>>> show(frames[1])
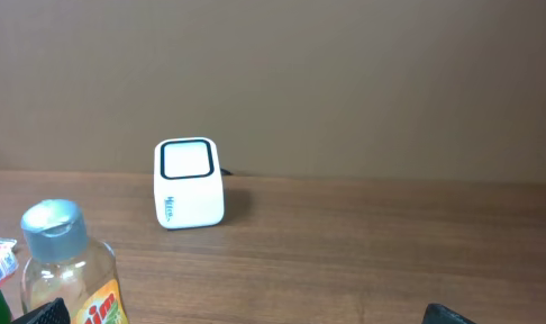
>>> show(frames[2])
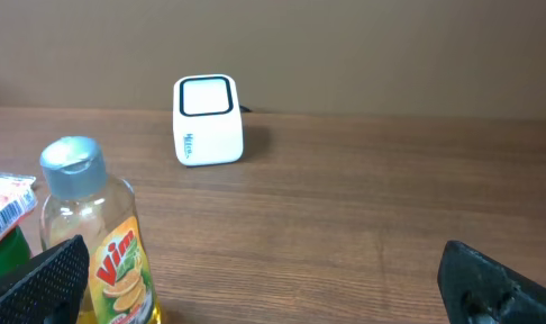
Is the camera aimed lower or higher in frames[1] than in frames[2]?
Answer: higher
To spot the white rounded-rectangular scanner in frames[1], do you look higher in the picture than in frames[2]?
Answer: no
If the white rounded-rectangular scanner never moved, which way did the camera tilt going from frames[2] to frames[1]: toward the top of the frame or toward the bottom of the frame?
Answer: toward the top of the frame
